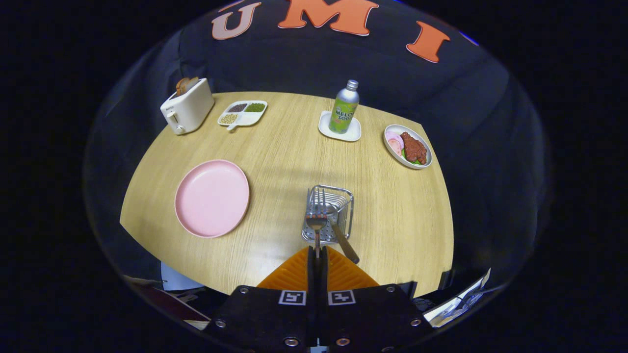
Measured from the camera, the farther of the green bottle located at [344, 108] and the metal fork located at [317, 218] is the green bottle.
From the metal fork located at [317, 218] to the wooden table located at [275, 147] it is 314 millimeters.
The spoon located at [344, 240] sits 207 millimeters from the camera.
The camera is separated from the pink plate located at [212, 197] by 322 millimeters.
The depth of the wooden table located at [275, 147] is 426 millimeters.
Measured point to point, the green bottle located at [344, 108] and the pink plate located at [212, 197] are 419 millimeters apart.
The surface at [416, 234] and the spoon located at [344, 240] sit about 272 millimeters from each other.
